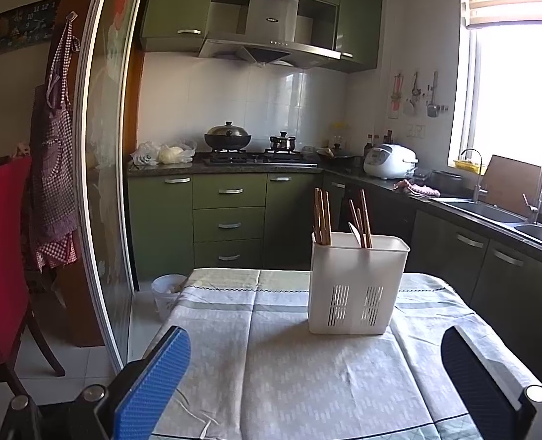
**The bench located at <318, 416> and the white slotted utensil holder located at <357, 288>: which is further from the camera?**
the white slotted utensil holder

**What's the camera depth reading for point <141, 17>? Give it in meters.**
1.50m

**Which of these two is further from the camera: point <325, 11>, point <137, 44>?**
point <325, 11>

